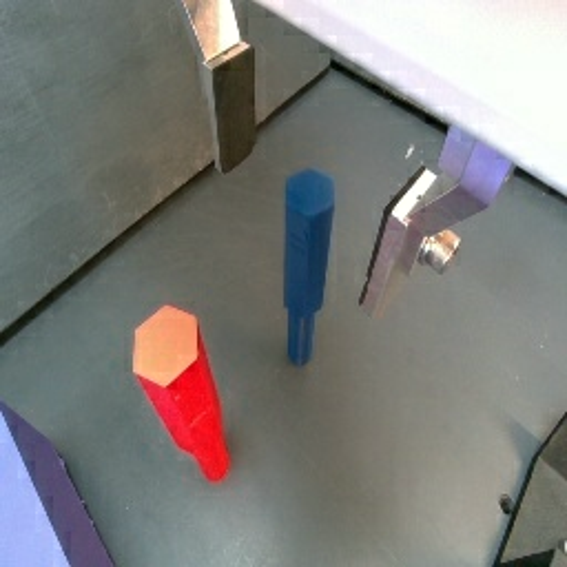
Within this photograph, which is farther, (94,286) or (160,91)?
(160,91)

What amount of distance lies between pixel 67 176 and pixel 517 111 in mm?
262

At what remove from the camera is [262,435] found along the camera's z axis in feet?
0.648

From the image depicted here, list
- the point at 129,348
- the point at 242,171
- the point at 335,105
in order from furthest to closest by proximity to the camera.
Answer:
the point at 335,105 > the point at 242,171 > the point at 129,348

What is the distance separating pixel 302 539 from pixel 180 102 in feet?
0.826

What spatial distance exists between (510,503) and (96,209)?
291 mm

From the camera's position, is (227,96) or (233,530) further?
(233,530)

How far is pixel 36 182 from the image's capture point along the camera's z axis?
0.230 m

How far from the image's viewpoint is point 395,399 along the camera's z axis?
0.205m

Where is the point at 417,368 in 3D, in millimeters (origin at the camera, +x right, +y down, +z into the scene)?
(87, 39, 215)

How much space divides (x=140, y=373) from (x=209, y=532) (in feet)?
0.335

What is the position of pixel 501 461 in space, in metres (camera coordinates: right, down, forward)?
(0.123, 0.072, 0.188)

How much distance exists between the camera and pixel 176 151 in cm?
28.1

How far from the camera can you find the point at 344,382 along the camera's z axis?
0.211m

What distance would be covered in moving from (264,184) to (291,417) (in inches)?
6.07

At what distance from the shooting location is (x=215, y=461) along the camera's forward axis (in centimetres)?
16.5

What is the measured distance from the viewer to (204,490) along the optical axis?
18.4cm

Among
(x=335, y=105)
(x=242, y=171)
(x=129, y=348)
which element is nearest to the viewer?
(x=129, y=348)

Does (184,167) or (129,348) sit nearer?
(129,348)

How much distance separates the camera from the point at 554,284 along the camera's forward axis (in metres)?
0.243

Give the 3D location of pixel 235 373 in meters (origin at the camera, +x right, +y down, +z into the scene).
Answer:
(-0.025, 0.041, 0.215)

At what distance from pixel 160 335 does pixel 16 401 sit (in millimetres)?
160

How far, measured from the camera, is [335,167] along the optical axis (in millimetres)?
304
